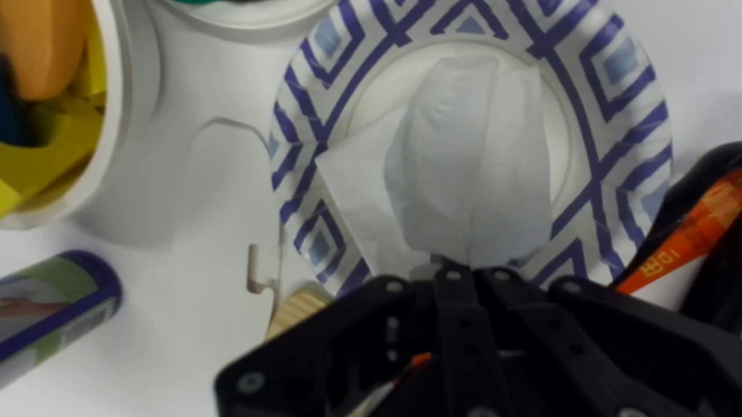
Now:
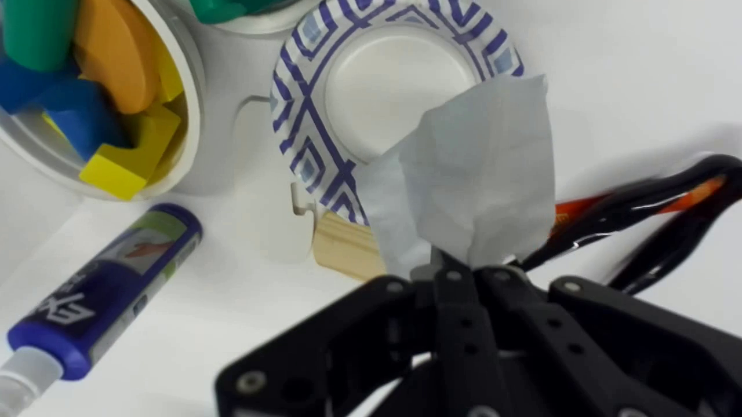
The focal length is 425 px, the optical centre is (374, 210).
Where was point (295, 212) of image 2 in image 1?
[250, 288]
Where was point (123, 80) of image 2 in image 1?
[27, 49]
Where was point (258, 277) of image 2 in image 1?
[185, 374]
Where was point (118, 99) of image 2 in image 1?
[20, 79]
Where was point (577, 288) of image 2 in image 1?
on the gripper
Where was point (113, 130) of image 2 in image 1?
[9, 122]
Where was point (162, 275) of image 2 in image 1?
[31, 352]
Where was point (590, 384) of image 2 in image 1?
on the gripper
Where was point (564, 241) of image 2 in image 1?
hidden
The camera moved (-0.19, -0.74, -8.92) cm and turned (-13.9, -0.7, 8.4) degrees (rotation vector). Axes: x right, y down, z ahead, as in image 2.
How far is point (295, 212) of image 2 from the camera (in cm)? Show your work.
Match in image 1: (250, 288)
Lens distortion: small
Without the rotation = (250, 288) rotated by (13.9, 0.7, -8.4) degrees = (263, 201)
Parallax in x = 263 - 295 = -32 px
Pixels from centre = 263 - 374 = -111 px
Depth = (focal length · move right - pixels from centre · move ahead) / parallax = (425 · (-0.19) - (-111) · (-8.92)) / (-32) = (-80.75 - 990.12) / (-32) = -1070.87 / (-32) = 33.5 cm
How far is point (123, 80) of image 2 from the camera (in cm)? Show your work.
Match in image 1: (27, 49)
Lens distortion: small
Without the rotation = (27, 49) rotated by (13.9, 0.7, -8.4) degrees = (-34, -19)
Parallax in x = -34 - 123 = -157 px
Pixels from centre = -34 - 374 = -408 px
Depth = (focal length · move right - pixels from centre · move ahead) / parallax = (425 · (-0.19) - (-408) · (-8.92)) / (-157) = (-80.75 - 3639.36) / (-157) = -3720.11 / (-157) = 23.7 cm
